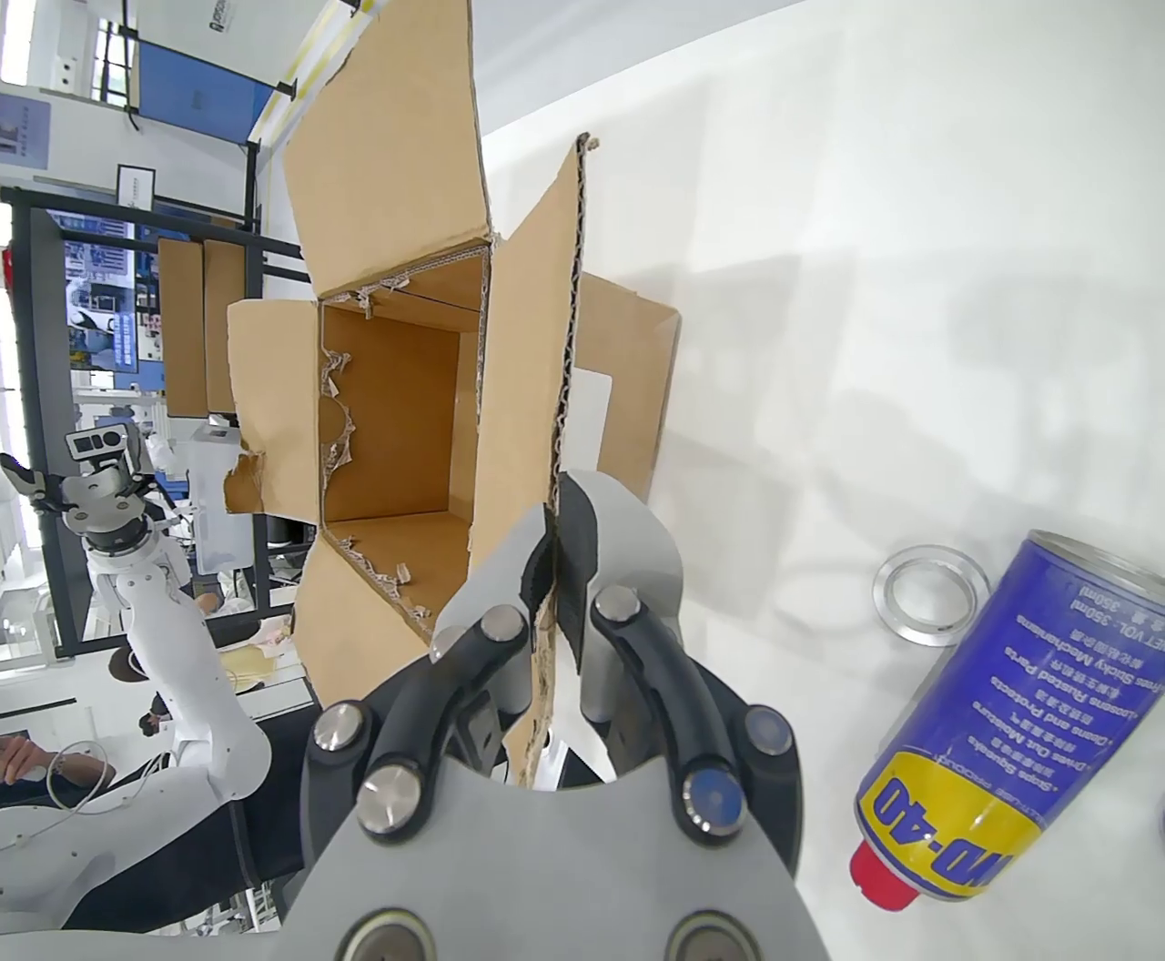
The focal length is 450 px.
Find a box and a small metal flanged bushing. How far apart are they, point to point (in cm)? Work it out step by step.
Box: at (402, 409), depth ≈ 49.1 cm
Small metal flanged bushing: at (944, 632), depth ≈ 21.8 cm
Offset across the image ≈ 41.0 cm
Depth offset = 49.1 - 21.8 = 27.3 cm
Total distance = √(offset across the image² + depth offset²) = √(41.0² + 27.3²) = 49.3 cm
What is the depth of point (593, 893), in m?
0.048
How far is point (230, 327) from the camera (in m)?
0.453
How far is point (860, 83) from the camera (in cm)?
22.5
